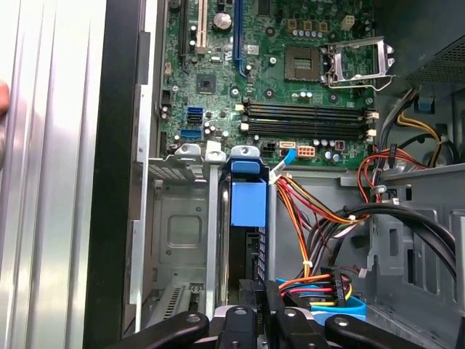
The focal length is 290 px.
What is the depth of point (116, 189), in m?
0.155
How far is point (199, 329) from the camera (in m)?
0.102
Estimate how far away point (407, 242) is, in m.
0.336
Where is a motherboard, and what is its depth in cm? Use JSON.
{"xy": [248, 63], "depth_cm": 33.6}
